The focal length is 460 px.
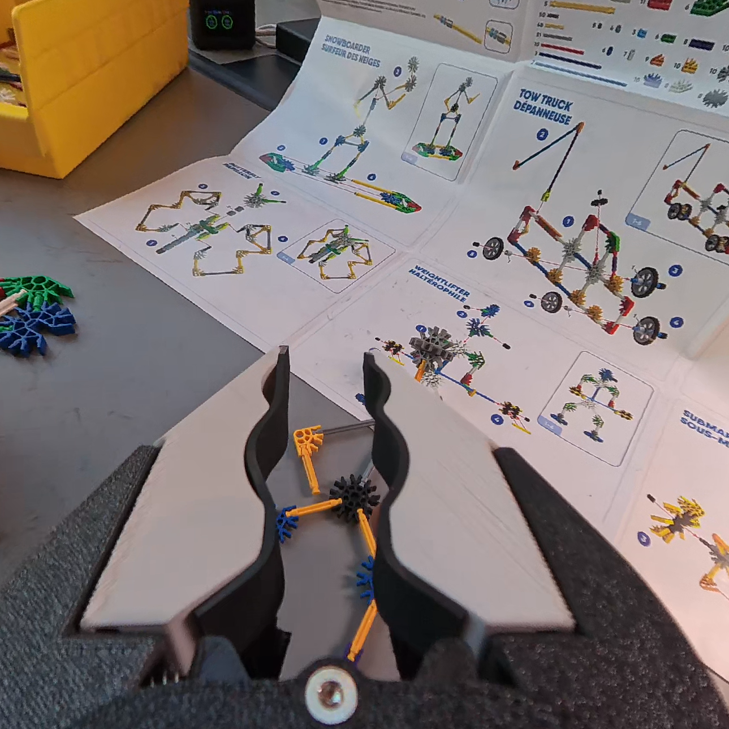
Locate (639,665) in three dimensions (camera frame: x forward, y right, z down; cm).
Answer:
(5.8, 3.5, 3.9)

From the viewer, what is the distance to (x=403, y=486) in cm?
8.5

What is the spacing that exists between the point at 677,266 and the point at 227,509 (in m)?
0.309

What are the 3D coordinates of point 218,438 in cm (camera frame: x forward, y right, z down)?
(9.4, -3.2, 1.6)

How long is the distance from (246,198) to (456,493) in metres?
0.329

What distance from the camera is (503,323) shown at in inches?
12.00

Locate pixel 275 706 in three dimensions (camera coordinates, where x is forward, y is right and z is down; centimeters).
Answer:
(4.7, -1.0, 3.8)

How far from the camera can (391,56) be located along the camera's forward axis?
374 mm

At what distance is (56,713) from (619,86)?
36.3 centimetres

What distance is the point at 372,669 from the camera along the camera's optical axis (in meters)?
0.159

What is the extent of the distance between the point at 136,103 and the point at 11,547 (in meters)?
0.402

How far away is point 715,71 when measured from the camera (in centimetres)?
26.3

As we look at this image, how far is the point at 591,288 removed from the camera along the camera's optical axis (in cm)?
31.8

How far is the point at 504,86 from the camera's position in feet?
1.087

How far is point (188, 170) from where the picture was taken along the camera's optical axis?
0.371m

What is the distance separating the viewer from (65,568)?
2.51 inches
